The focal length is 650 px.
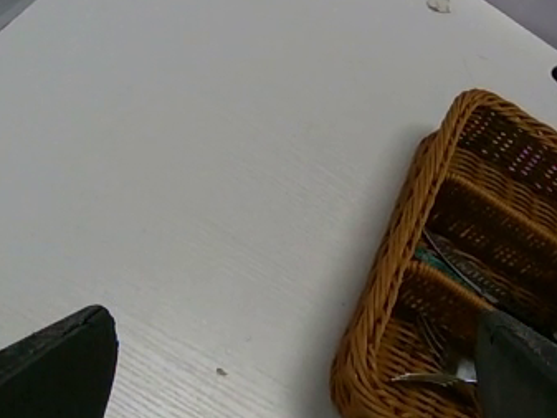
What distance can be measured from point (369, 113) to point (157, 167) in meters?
0.19

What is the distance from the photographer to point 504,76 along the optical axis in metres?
0.63

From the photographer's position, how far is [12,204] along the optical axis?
0.41 meters

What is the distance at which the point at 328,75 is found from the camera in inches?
21.74

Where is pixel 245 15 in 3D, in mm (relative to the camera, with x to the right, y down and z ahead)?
(-27, -160, 553)

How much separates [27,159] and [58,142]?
24mm

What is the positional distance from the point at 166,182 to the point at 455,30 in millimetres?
348

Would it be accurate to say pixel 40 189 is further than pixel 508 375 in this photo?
Yes

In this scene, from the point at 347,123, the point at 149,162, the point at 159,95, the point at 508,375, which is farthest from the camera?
the point at 347,123

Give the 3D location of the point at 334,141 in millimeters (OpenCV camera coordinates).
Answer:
(45, -53, 521)

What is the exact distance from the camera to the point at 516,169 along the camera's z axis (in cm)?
54.8

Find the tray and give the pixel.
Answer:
(379, 375)

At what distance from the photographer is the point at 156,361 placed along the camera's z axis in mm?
393

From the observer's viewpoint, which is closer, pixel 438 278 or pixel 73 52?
pixel 438 278

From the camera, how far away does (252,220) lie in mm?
461

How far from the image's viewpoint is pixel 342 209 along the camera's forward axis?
0.49 metres

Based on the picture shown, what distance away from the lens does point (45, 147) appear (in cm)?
43.9

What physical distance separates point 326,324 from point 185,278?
0.10m
